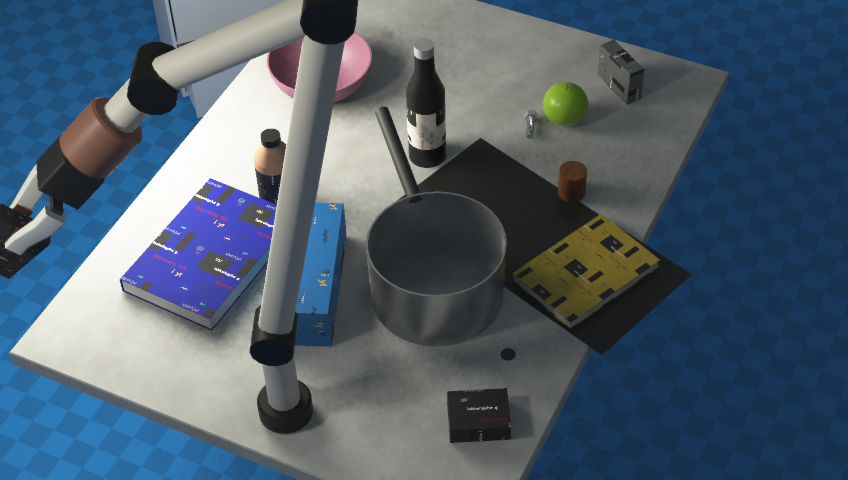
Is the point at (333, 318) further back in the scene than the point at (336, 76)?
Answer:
yes
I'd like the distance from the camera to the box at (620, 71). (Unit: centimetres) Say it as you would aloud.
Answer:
two hundred forty-eight centimetres
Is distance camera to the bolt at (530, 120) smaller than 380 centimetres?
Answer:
yes
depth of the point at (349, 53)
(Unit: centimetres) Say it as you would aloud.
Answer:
two hundred fifty-seven centimetres
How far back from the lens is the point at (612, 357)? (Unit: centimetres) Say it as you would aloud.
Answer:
three hundred three centimetres
